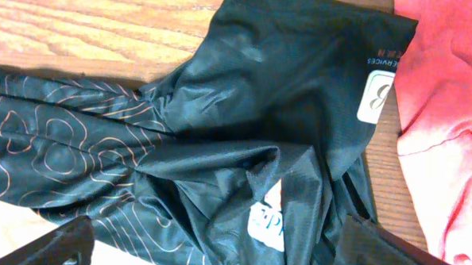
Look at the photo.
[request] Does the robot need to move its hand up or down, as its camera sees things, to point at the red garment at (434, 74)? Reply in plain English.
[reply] To point right at the red garment, the image-frame shift for the gripper is up.
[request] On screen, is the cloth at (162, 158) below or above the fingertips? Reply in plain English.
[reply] The cloth at (162, 158) appears above the fingertips in the camera image.
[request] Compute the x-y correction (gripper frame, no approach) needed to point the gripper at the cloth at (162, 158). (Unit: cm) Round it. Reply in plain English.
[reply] The in-plane displacement from the gripper axis to the cloth at (162, 158) amounts to 5 cm to the left and 4 cm down.
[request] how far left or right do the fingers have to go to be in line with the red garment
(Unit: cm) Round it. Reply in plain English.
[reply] In the left-right direction, the red garment is displaced from the claw by 16 cm to the right.
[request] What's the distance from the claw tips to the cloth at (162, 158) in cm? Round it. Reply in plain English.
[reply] From the fingertips, the distance to the cloth at (162, 158) comes to 15 cm.
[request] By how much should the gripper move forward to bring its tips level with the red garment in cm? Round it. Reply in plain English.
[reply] The forward distance from the fingertips along the approach axis to the red garment is 12 cm.
